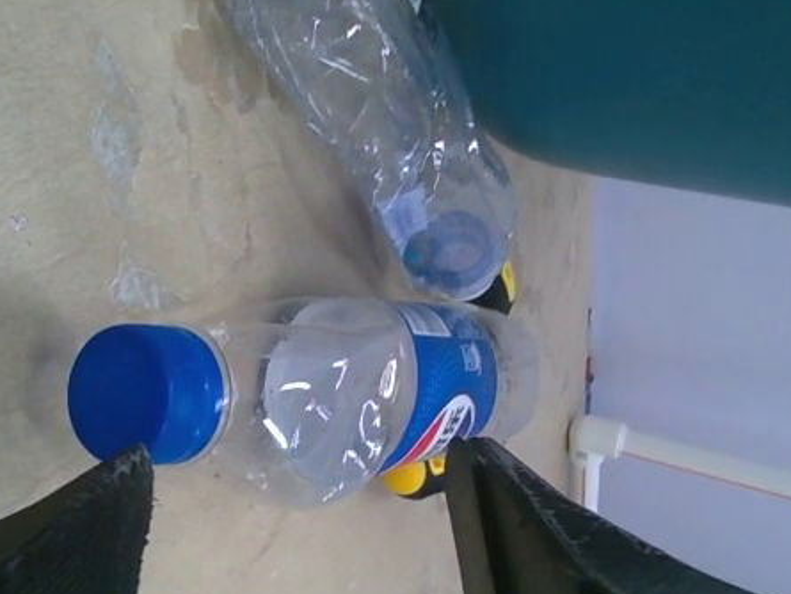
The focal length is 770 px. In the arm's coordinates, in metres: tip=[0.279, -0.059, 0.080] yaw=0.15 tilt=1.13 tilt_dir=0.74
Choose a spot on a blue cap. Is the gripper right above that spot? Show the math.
Blue cap: at (144, 374)
Spot straight below the gripper: (204, 422)
Gap right in the picture: about -0.007 m
Gap up in the picture: about 0.011 m
Picture right, in the arm's axes = (cos(yaw), sin(yaw)) = (cos(0.15), sin(0.15)) = (0.989, 0.149)
Picture up, in the arm's axes = (-sin(yaw), cos(yaw)) = (-0.149, 0.989)
Move = gap right * picture right + gap up * picture up = -0.007 * (0.989, 0.149) + 0.011 * (-0.149, 0.989) = (-0.009, 0.010) m
Goal = tip + move = (0.279, -0.059) + (-0.009, 0.010) = (0.270, -0.049) m
Length of the move = sqrt((-0.009)^2 + 0.010^2) = 0.013 m
Lined up (within 0.02 m)? 0.013 < 0.02, so yes
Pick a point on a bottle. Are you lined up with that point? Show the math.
Bottle: at (317, 392)
Spot straight below the gripper: (204, 422)
Gap right in the picture: about 0.032 m
Gap up in the picture: about -0.003 m
Picture right, in the arm's axes = (cos(yaw), sin(yaw)) = (cos(0.15), sin(0.15)) = (0.989, 0.149)
Picture up, in the arm's axes = (-sin(yaw), cos(yaw)) = (-0.149, 0.989)
Move = gap right * picture right + gap up * picture up = 0.032 * (0.989, 0.149) + (-0.003) * (-0.149, 0.989) = (0.032, 0.002) m
Goal = tip + move = (0.279, -0.059) + (0.032, 0.002) = (0.311, -0.057) m
Length of the move = sqrt(0.032^2 + 0.002^2) = 0.032 m
Lined up (within 0.02 m)? 0.032 >= 0.02, so no
